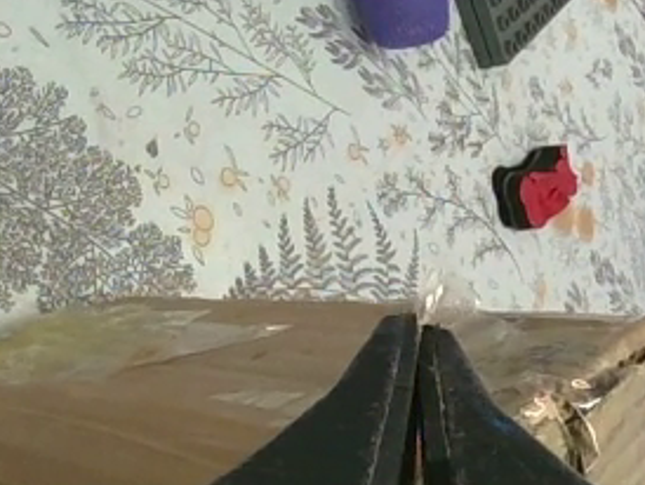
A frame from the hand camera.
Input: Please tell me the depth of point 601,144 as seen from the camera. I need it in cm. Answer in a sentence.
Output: The camera is 70 cm from point 601,144.
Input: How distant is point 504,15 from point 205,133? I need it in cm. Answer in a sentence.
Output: That's roughly 25 cm.
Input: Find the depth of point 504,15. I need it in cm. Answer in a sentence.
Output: It's roughly 56 cm from the lens.
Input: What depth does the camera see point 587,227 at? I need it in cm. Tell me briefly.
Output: Depth: 67 cm.
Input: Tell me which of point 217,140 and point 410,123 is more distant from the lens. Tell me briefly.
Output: Probably point 410,123.
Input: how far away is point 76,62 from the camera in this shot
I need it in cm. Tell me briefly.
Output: Somewhere near 35 cm.
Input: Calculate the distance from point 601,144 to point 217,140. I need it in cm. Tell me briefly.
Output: Roughly 40 cm in a straight line.
